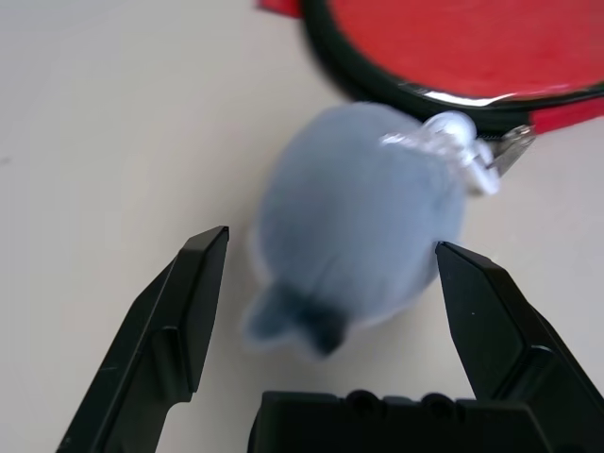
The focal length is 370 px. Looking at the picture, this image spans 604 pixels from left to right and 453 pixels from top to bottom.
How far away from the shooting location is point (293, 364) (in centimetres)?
16.5

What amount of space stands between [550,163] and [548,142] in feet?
0.033

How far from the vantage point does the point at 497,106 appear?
167 millimetres

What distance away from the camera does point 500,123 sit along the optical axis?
167 mm

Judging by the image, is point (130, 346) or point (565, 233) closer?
point (130, 346)

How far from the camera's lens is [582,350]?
5.87 inches

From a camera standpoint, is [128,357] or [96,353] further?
[96,353]

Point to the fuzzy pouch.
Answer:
(353, 212)

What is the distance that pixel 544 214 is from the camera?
16.2 cm

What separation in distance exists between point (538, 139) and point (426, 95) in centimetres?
5.5

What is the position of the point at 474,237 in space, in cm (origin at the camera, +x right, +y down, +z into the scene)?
(7.7, 0.4, 16.6)

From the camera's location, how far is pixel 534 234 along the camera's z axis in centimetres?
16.2

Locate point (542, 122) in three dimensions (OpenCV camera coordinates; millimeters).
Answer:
(107, -47, 164)

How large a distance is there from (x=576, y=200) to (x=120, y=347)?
18.2 cm

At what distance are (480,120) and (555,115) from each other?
1.23 inches

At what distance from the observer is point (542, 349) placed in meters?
0.077

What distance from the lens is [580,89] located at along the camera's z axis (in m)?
0.160
